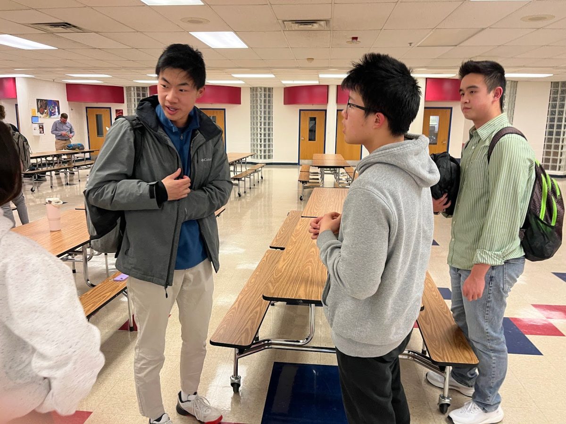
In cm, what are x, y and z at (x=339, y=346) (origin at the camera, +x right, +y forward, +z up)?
(19, 133, -45)

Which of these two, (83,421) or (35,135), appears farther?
(35,135)

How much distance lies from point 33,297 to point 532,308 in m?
3.82

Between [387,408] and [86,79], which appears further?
[86,79]

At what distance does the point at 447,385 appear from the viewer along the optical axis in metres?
2.14

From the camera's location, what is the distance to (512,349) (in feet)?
9.21

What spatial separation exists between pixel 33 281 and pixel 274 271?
5.48 feet

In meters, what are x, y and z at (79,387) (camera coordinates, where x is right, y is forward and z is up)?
(-0.41, 0.80, -0.35)

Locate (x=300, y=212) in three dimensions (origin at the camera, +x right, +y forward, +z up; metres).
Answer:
(0.20, 4.63, 0.00)

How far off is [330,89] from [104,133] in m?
9.57

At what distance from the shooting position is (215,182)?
188 cm

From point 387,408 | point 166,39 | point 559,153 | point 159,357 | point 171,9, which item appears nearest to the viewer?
point 387,408

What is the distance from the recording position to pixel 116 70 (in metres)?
10.3

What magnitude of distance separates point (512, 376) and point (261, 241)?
3.34 m

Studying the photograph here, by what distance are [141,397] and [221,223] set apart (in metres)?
4.61

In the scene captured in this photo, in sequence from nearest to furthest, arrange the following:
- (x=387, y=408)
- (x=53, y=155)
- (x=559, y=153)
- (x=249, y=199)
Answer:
(x=387, y=408), (x=249, y=199), (x=53, y=155), (x=559, y=153)

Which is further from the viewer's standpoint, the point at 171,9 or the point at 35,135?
the point at 35,135

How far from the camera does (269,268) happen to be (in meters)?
2.99

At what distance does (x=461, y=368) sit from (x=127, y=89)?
16.0 meters

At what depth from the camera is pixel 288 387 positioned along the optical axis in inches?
92.4

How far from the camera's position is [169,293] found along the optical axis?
1.76m

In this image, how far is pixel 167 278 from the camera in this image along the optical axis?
66.1 inches

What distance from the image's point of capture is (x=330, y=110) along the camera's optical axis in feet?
44.5
